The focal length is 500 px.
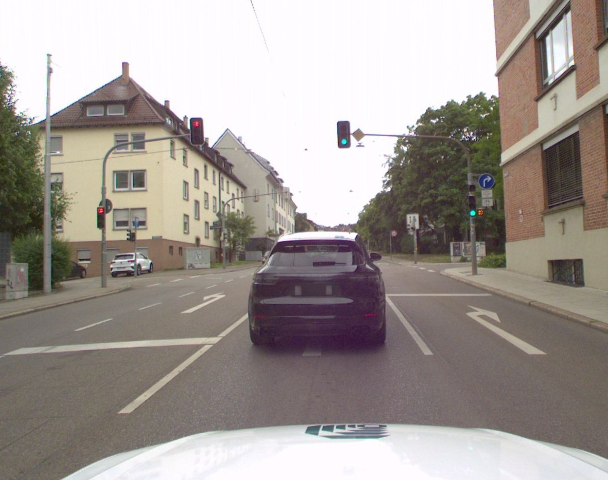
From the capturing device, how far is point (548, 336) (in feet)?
24.6

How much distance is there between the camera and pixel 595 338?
7.31 metres

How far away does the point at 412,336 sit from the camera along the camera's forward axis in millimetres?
7598

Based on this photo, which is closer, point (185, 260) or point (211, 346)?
point (211, 346)

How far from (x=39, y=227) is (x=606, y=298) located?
21431 millimetres

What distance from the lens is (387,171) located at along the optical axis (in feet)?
175

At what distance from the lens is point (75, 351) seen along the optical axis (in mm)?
7646

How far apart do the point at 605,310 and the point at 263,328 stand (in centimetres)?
651

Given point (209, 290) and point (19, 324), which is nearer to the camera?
point (19, 324)

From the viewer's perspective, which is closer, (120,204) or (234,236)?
(120,204)

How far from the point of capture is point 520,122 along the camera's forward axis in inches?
680

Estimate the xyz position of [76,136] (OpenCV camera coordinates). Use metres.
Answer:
(-17.21, -7.77, 39.27)

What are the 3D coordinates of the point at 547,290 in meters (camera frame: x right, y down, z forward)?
(6.29, 1.29, 12.48)

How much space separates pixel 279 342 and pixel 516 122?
1480 cm

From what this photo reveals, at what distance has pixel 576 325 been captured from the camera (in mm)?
8348

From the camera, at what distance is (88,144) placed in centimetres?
3924

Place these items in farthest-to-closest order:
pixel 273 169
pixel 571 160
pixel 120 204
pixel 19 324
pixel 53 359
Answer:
1. pixel 273 169
2. pixel 120 204
3. pixel 571 160
4. pixel 19 324
5. pixel 53 359

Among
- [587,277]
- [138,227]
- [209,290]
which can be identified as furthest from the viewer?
[138,227]

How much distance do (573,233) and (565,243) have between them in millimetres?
631

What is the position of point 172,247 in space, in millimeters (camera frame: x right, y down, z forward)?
(-10317, 606, 40471)

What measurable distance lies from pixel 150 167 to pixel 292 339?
114 feet

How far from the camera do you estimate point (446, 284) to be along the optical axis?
16719 mm

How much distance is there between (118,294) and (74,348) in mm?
10621
